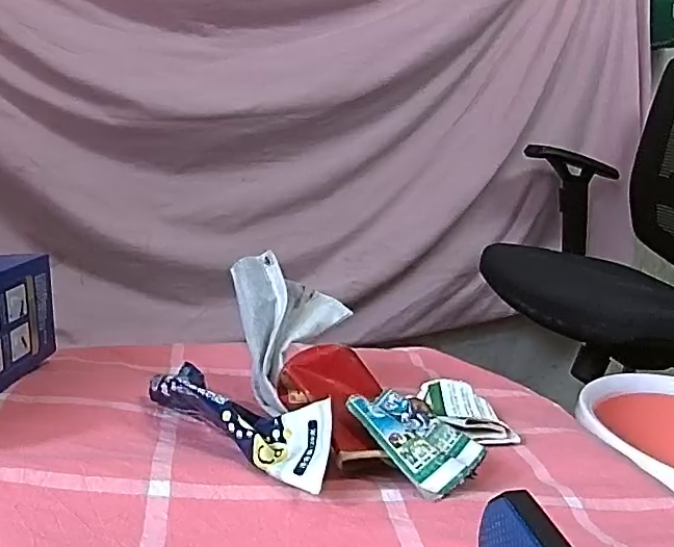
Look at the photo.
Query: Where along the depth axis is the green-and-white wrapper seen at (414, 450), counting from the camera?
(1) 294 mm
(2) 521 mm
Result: 1
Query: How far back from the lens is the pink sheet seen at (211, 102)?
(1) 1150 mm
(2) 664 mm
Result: 1
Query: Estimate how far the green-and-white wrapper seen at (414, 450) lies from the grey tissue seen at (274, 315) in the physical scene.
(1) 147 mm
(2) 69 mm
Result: 1
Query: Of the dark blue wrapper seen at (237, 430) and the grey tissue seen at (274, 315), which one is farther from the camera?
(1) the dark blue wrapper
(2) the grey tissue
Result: 2
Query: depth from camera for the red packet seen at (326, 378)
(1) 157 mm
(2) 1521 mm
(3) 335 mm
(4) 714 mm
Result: 3
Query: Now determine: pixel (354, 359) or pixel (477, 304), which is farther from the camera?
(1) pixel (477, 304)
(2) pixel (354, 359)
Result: 1
